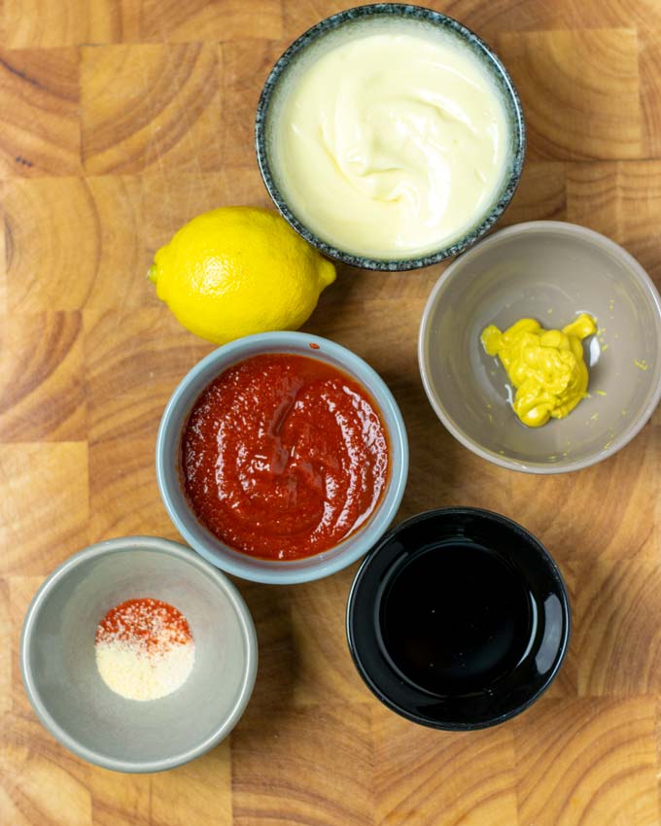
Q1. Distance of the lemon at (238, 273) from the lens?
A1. 62.4 centimetres.

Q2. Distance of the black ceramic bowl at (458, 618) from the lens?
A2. 66.8 centimetres.

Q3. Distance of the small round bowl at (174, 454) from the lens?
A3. 64.1 centimetres.

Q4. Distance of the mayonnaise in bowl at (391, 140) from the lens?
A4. 62.4 centimetres.

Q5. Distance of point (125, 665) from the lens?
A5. 66.8 centimetres.

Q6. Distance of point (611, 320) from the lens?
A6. 66.7 centimetres.

